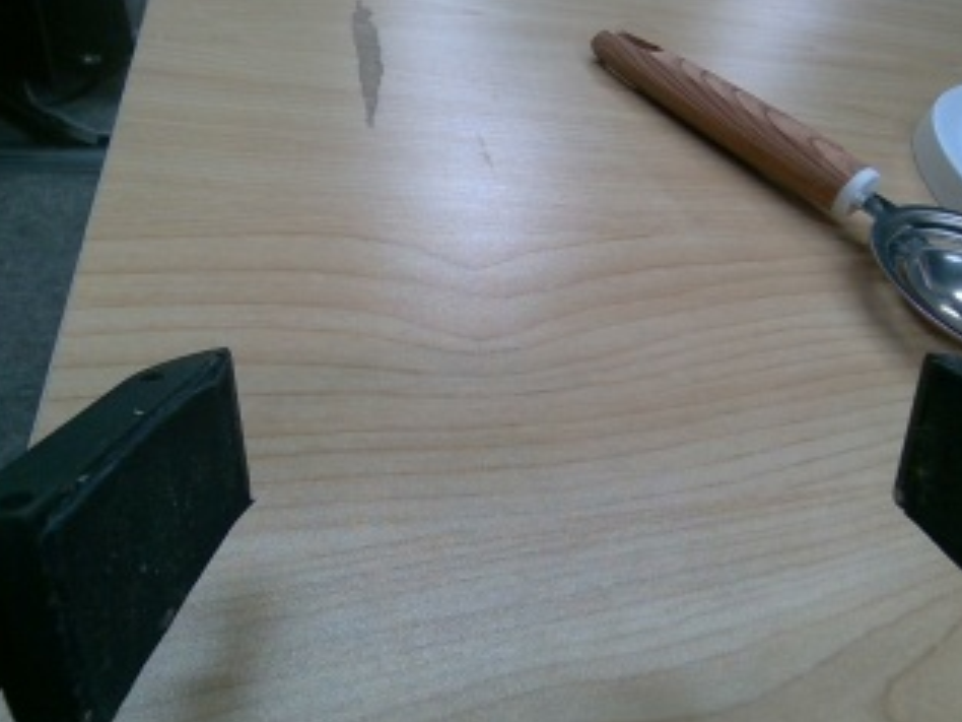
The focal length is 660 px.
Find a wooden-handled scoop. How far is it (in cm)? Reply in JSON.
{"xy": [805, 162], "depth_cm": 21.4}
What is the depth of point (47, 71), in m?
1.115
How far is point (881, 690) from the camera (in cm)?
11.9
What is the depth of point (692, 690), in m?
0.113
